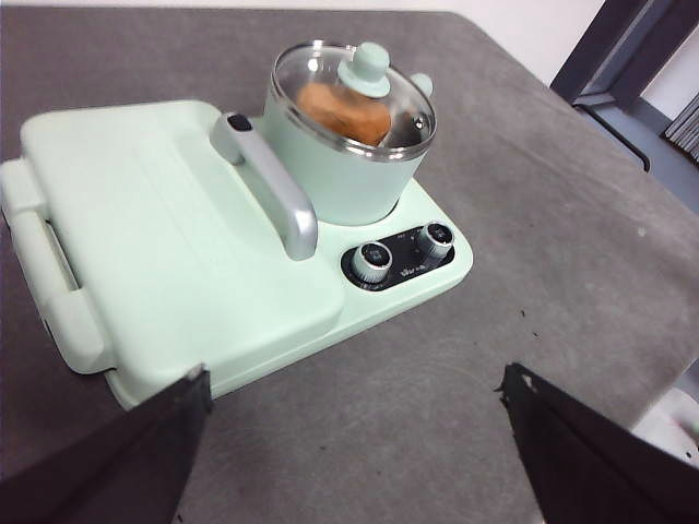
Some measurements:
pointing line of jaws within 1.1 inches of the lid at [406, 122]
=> no
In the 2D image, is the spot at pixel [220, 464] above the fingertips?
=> No.
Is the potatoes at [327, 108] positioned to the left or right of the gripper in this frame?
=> Left.
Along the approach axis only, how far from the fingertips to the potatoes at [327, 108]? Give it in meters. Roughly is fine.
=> 0.36 meters forward.
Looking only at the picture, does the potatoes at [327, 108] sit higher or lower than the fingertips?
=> The potatoes at [327, 108] is higher in the picture.
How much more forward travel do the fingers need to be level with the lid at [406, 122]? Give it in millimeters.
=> Estimated 378 millimeters.
